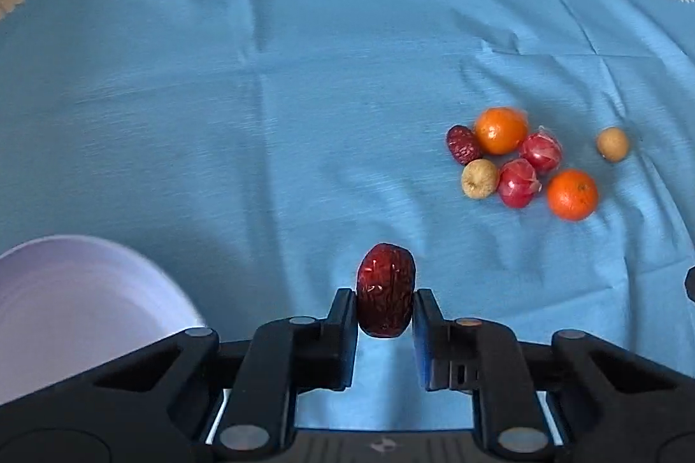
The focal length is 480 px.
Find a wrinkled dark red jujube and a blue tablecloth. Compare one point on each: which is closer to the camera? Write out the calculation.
Wrinkled dark red jujube: pixel (386, 299), depth ≈ 13.7 cm
Blue tablecloth: pixel (210, 142), depth ≈ 31.5 cm
Compare the depths: 13.7 < 31.5
Answer: wrinkled dark red jujube
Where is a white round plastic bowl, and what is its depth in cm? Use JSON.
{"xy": [19, 334], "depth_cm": 21.5}
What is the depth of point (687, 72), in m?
0.439
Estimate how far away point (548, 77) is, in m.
0.397
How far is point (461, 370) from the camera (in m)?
0.101
